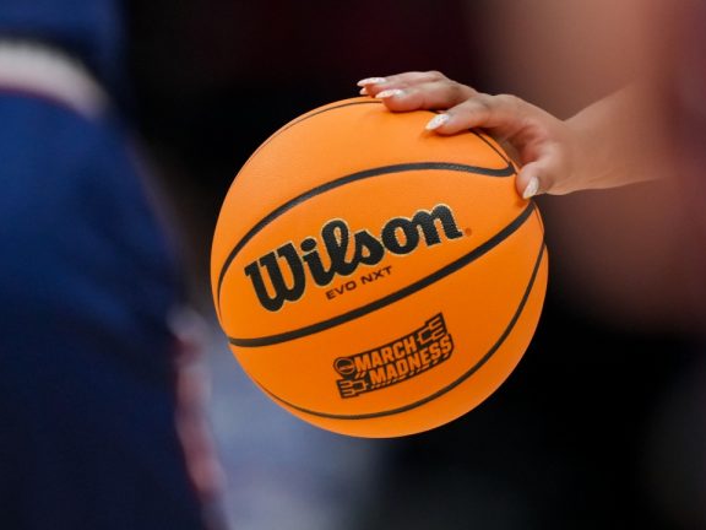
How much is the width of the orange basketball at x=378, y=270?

Roughly 22.8 centimetres.

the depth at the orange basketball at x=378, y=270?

Roughly 103.4 centimetres.

